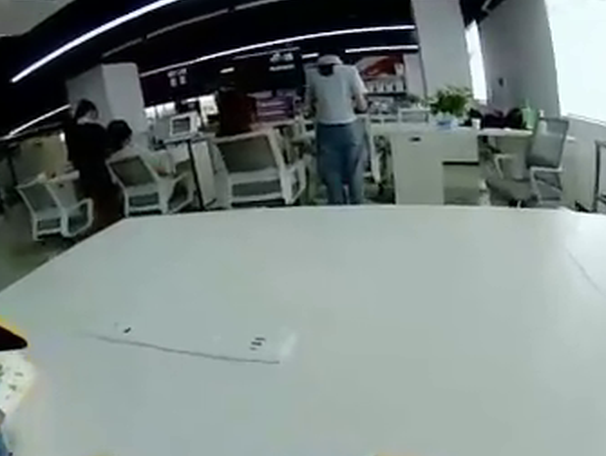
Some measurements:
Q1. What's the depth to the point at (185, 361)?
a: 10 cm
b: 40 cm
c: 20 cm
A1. b: 40 cm

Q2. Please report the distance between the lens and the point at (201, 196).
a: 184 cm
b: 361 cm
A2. b: 361 cm

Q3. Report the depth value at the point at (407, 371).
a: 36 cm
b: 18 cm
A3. a: 36 cm

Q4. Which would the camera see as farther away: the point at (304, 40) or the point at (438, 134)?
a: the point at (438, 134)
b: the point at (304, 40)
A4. b: the point at (304, 40)

